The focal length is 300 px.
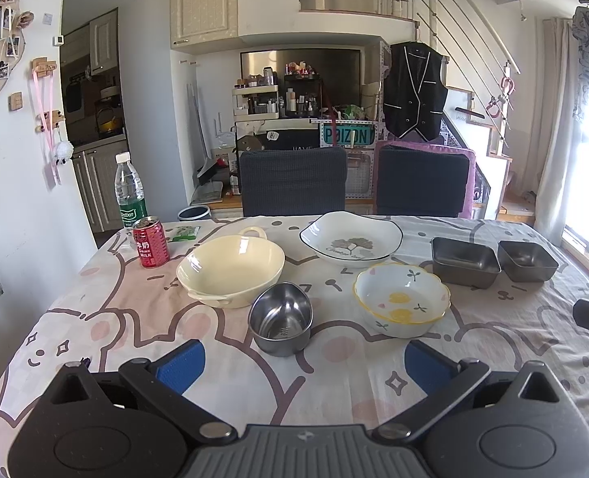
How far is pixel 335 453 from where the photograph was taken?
0.048 m

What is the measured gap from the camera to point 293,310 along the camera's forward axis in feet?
1.160

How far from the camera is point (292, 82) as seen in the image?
2041 mm

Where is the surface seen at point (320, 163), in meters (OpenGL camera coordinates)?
(0.091, 0.273, -1.077)

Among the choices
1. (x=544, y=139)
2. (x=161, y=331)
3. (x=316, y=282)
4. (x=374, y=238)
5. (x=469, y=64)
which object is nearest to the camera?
(x=161, y=331)

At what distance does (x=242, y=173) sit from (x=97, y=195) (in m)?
1.938

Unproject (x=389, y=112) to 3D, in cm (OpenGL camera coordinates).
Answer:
(64.1, 88.7, -190.3)

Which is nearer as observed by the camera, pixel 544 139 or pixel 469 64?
pixel 469 64

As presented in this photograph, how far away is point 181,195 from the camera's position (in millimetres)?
2237

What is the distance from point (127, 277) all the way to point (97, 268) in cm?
10.8

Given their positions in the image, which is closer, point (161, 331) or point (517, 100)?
point (161, 331)

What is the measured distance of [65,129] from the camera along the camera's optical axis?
0.930m

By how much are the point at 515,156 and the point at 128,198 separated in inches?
127.71

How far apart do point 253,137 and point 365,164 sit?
2.759ft

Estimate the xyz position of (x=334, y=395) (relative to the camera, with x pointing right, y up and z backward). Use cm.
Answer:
(3.8, -15.1, -26.5)

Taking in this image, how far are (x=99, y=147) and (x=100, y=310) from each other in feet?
7.451

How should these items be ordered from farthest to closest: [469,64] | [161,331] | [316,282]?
[469,64], [316,282], [161,331]

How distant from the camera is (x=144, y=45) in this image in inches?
65.61

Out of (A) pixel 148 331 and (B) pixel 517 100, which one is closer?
(A) pixel 148 331

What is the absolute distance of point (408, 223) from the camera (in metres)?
0.728

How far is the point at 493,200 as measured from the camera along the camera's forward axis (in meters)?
2.192

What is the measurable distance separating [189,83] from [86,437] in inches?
102.85

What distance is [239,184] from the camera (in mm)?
1081
